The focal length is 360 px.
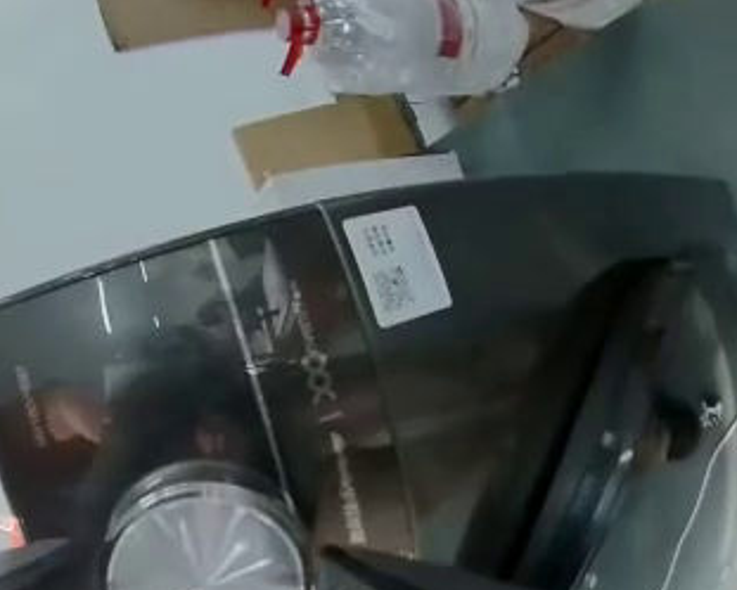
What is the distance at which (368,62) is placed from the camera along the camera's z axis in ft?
2.192

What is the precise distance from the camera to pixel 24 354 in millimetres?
73

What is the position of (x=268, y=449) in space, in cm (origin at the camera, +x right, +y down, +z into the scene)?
(-2.7, 4.6, 9.8)

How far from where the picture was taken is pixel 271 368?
0.337ft

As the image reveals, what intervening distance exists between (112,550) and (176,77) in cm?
112.3

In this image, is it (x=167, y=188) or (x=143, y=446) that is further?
(x=167, y=188)

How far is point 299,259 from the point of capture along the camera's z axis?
11.4 centimetres

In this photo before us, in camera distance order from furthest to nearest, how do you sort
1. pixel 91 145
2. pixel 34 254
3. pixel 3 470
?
pixel 91 145 → pixel 34 254 → pixel 3 470

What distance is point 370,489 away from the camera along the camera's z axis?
4.33 inches

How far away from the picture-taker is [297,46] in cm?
58.1

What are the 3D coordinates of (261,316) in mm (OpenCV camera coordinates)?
(-31, 6, 105)

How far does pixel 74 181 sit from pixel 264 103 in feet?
1.813

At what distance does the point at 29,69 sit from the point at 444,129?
3.610ft

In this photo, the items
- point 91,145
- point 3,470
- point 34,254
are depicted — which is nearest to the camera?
point 3,470

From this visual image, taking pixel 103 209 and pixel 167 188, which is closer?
pixel 103 209

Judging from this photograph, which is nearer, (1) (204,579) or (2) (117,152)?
(1) (204,579)

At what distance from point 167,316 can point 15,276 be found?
88.4 cm

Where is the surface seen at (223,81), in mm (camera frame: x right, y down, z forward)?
(-345, -612, 914)

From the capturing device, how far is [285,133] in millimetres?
881

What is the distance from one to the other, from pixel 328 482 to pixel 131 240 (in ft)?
2.803

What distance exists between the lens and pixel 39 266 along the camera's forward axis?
0.610m

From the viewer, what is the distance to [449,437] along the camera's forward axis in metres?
0.126

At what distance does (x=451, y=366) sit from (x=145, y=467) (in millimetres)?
107
